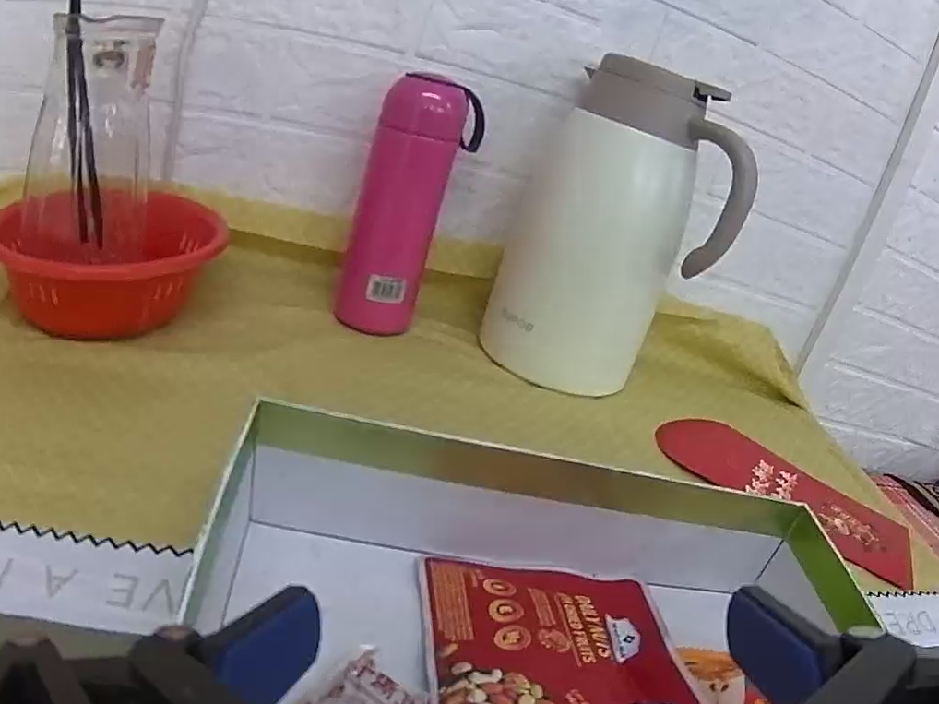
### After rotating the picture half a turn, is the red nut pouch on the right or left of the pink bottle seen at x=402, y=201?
Left.

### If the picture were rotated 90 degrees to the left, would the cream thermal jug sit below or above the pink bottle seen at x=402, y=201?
Above.

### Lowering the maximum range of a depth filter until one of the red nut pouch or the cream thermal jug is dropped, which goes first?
The cream thermal jug.

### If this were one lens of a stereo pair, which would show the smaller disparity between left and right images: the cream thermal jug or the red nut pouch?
The cream thermal jug.

